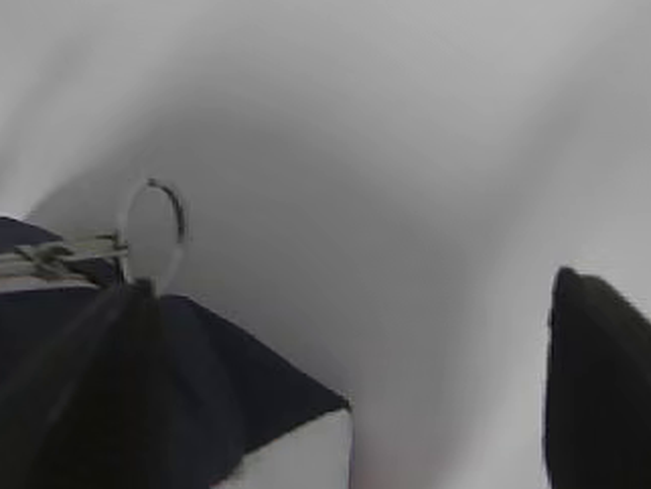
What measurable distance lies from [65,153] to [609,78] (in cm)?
18.2

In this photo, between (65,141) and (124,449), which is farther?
(65,141)

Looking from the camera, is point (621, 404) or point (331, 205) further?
point (331, 205)

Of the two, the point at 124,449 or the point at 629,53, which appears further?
the point at 629,53

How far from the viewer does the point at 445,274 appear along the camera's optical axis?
0.993 feet

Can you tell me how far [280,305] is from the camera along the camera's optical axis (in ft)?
1.040

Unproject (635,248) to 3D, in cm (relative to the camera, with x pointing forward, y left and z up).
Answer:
(28.8, -9.0, -0.1)

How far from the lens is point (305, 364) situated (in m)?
0.313

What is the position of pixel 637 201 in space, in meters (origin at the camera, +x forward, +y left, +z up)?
(0.288, -0.091, 0.012)

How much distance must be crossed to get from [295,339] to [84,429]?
8.73 inches

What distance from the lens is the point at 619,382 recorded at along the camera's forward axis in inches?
3.70

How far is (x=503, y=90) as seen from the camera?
0.991 feet

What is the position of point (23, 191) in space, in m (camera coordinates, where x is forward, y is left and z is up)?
(0.346, 0.103, 0.018)

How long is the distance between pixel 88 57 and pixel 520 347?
17.5 centimetres

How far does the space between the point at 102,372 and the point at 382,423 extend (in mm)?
214

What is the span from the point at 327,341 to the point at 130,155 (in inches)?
3.64

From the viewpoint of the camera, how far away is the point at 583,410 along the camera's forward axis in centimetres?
10.5

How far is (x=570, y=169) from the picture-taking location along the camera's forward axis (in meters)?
0.294

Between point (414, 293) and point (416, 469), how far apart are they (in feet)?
0.168

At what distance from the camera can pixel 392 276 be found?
30.7 cm

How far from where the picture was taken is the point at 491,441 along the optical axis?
0.296 m
